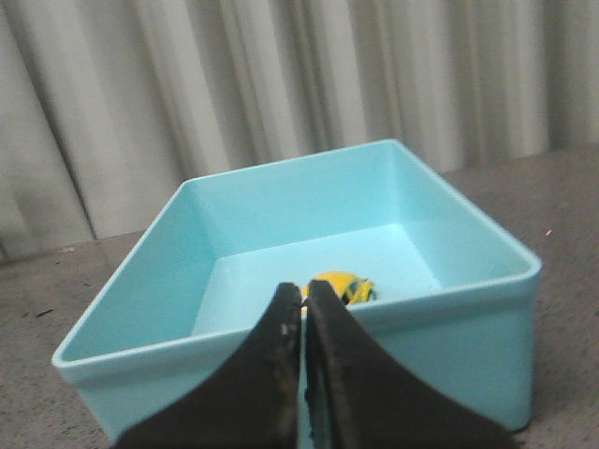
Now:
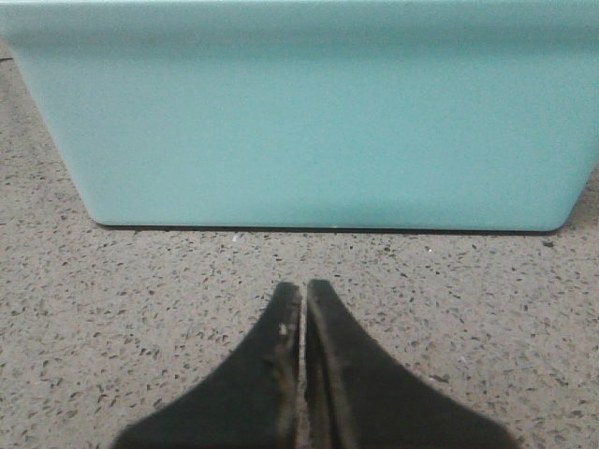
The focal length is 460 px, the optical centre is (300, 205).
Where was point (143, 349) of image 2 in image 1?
out of view
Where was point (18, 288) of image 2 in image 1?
out of view
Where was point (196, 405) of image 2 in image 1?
on the gripper
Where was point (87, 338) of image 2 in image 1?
out of view
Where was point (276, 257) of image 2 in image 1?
out of view
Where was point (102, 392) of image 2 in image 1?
out of view
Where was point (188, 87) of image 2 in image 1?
hidden
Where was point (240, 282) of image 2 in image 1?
out of view
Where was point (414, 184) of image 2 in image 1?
hidden
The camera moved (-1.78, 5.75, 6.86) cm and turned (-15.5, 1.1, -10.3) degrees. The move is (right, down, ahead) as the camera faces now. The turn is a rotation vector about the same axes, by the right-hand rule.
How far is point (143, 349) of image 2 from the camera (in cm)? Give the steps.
Match in image 1: out of view, so can't triangulate
Depth ≈ 17.5 cm
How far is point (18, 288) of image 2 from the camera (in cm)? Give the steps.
Match in image 1: out of view, so can't triangulate
Depth ≈ 20.0 cm
